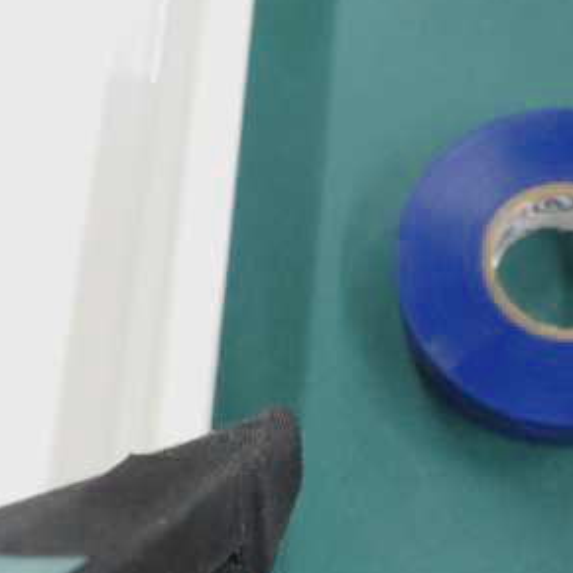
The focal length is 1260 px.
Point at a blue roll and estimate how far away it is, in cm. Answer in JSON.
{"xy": [566, 170], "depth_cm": 27.7}
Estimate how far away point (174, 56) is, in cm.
27.6
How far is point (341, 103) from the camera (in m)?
0.297
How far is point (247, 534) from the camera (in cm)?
14.6
